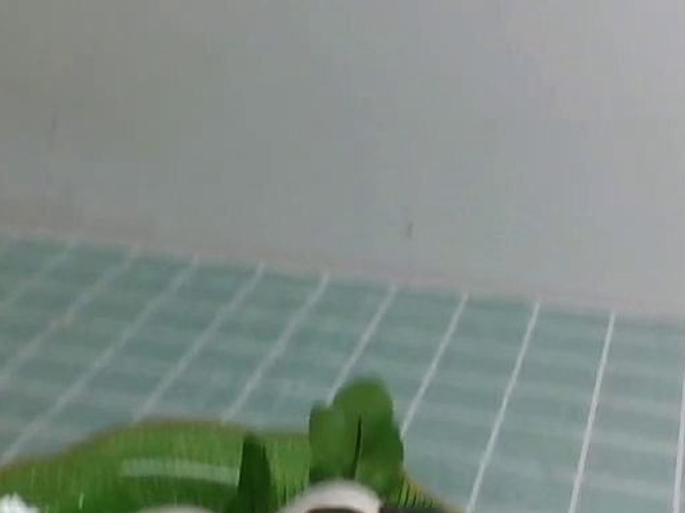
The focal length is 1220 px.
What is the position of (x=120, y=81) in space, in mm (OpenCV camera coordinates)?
(-147, -116, 816)

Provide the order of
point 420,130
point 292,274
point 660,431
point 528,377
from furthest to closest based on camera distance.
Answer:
point 292,274 → point 420,130 → point 528,377 → point 660,431

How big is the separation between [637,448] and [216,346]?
9.98 inches

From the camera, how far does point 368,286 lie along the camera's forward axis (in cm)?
81.1

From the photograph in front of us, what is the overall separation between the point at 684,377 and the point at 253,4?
1.130 ft

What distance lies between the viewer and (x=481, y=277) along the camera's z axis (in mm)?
799

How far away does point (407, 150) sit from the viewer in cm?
77.7

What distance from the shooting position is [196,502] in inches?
22.00

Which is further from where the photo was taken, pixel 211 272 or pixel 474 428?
pixel 211 272

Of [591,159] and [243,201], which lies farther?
[243,201]

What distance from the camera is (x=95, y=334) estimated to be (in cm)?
75.1

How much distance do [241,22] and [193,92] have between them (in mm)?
61

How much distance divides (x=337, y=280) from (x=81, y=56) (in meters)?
0.226

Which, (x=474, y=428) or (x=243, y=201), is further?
(x=243, y=201)

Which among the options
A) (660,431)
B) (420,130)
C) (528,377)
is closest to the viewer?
(660,431)

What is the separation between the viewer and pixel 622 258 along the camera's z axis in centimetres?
76.5

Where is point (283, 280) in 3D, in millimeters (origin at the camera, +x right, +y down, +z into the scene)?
(-40, 16, 819)

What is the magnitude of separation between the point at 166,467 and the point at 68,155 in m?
0.352

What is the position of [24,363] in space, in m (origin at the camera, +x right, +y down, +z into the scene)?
(-0.187, 0.063, 0.719)

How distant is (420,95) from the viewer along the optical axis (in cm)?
75.9

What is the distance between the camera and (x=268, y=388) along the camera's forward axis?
69.3cm

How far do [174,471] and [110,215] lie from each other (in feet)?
1.112

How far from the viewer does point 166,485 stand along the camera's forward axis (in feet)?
1.839
